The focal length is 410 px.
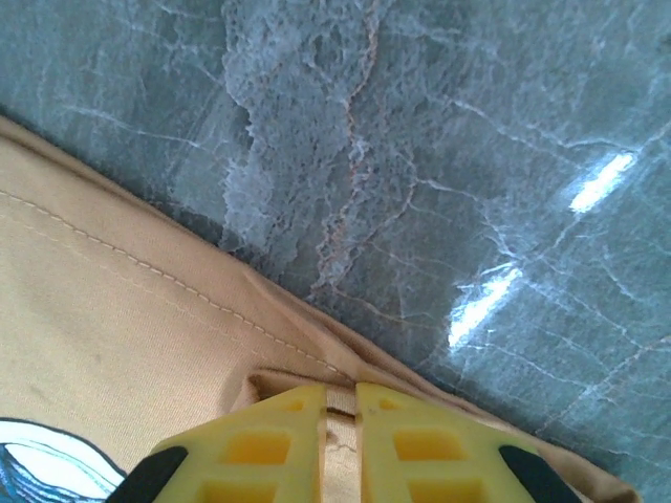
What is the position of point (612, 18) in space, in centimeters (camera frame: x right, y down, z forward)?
(4.3, -3.6, 6.4)

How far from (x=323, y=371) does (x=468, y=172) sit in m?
0.054

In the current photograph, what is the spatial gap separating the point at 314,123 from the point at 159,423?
0.293 ft

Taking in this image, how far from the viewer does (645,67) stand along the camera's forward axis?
0.219ft

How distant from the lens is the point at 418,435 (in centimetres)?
7.1

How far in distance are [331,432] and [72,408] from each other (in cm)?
7.0

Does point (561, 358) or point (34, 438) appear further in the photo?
point (34, 438)

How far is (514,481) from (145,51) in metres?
0.090

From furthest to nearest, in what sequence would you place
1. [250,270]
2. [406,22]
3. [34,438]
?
[34,438] → [250,270] → [406,22]

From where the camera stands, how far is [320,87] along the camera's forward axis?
0.072m

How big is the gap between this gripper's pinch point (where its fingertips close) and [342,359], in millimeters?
10

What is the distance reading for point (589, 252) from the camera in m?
0.081

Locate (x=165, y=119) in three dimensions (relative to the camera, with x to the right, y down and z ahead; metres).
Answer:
(-0.033, -0.024, 0.077)

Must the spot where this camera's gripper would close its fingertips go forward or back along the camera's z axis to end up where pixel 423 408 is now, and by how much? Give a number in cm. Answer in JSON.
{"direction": "back", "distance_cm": 1.7}

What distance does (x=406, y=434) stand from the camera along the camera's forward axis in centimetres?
7.0

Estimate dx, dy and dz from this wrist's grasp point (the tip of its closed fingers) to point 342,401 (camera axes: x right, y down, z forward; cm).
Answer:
(0.0, 0.1, 0.4)

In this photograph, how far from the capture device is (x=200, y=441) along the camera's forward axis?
65mm

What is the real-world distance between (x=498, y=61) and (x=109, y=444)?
134 mm

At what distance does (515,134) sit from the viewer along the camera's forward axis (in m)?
0.073

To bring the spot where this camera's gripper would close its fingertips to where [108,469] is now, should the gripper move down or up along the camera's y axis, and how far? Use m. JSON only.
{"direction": "down", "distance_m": 0.030}

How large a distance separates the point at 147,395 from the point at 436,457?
0.074 m

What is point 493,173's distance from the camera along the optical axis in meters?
0.076

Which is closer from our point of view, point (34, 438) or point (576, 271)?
point (576, 271)

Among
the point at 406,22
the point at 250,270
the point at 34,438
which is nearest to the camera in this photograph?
the point at 406,22

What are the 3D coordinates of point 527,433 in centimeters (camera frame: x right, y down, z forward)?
(4.7, 4.6, 10.2)

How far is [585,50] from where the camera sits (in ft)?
0.218
